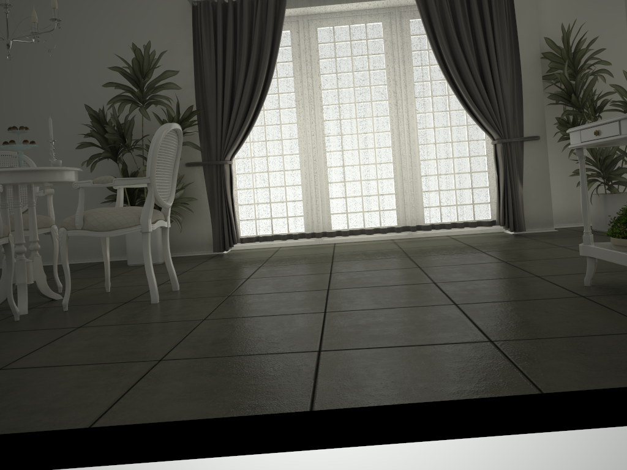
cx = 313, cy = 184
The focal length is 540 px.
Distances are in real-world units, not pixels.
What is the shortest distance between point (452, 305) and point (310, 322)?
683mm

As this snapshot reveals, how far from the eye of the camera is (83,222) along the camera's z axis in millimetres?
3088

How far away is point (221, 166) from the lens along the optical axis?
534cm

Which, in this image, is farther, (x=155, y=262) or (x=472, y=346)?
(x=155, y=262)

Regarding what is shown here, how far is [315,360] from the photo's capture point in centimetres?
185

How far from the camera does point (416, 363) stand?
5.73 ft

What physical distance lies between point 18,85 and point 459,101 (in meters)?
4.63

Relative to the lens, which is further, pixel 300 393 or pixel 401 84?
pixel 401 84

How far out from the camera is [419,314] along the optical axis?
2.40m

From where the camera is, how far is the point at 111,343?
2.29 metres

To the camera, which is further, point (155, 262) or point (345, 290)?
point (155, 262)

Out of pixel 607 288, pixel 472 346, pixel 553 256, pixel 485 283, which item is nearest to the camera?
pixel 472 346

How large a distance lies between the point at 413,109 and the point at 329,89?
0.90 meters

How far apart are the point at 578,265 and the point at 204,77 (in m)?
3.80

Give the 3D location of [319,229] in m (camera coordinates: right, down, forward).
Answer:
(0.06, 0.47, 5.51)

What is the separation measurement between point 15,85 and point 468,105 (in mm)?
4750

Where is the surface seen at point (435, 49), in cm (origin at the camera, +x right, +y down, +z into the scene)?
(120, -132, 533)

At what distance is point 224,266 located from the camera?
4566 millimetres

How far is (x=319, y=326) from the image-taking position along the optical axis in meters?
2.31

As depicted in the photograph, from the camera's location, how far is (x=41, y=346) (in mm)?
2323

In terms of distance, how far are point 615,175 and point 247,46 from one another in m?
3.67

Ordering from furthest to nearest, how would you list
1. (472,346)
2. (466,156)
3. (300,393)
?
1. (466,156)
2. (472,346)
3. (300,393)

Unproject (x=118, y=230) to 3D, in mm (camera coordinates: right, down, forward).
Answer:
(-1114, 266, 3088)
